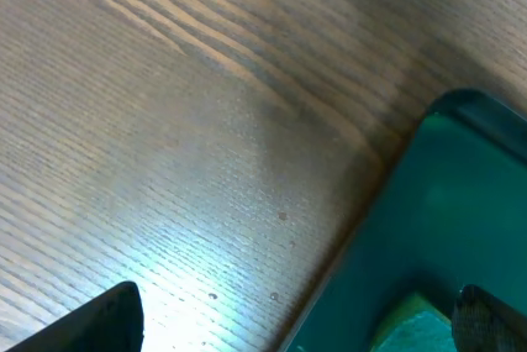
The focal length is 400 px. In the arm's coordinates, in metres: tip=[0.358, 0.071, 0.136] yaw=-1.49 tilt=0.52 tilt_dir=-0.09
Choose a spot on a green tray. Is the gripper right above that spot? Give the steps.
Green tray: at (500, 216)
Where the gripper would land: (272, 233)
Offset right in the image ≈ 0.143 m
Offset up in the image ≈ 0.010 m
Image right, in the arm's axes = (cos(yaw), sin(yaw)) = (cos(-1.49), sin(-1.49)) = (0.081, -0.997)
Image up, in the arm's axes = (-sin(yaw), cos(yaw)) = (0.997, 0.081)
Move = offset right × image right + offset up × image up = 0.143 × (0.081, -0.997) + 0.010 × (0.997, 0.081) = (0.022, -0.142) m
Goal = tip + move = (0.358, 0.071) + (0.022, -0.142) = (0.380, -0.071) m
Distance to move = √(0.022² + (-0.142)²) = 0.144 m
Lined up (within 0.02 m)? 0.144 ≥ 0.02, so no
